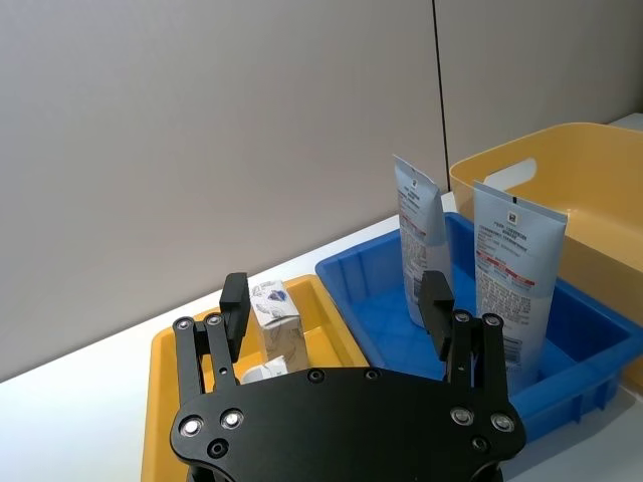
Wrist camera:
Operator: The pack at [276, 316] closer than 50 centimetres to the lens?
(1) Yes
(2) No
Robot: 1
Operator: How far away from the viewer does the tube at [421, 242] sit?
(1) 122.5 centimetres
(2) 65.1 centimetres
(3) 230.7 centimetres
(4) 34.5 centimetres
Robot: 4
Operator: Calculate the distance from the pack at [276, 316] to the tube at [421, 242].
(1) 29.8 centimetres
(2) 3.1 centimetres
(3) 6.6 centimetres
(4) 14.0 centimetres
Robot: 4
